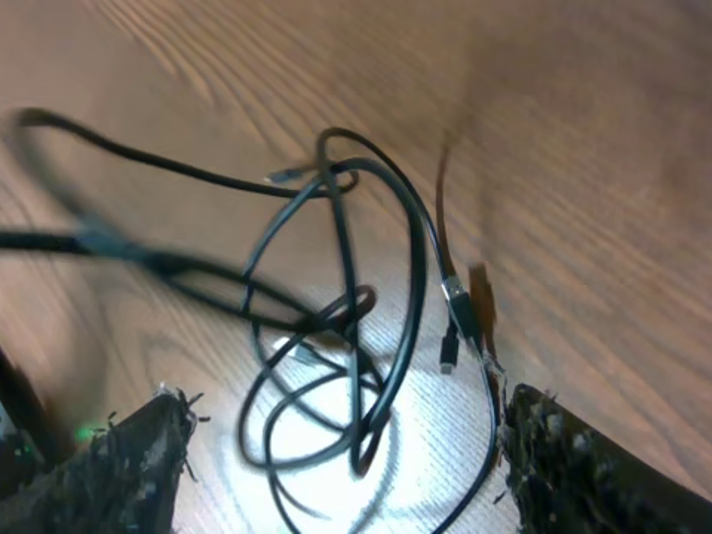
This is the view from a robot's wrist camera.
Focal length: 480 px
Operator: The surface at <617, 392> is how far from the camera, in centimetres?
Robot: 28.8 centimetres.
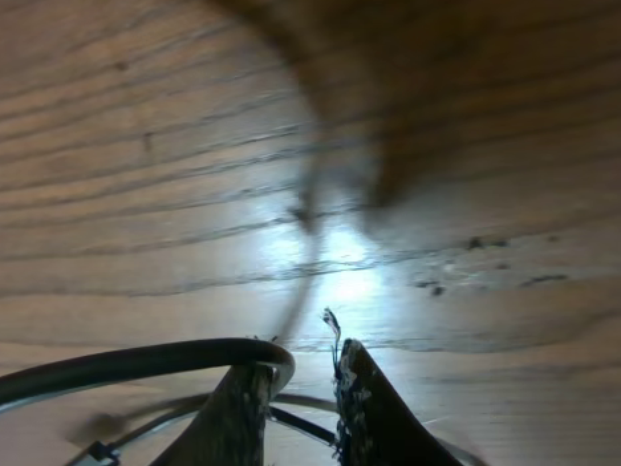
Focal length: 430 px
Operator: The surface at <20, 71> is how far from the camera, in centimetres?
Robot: 10.2 centimetres.
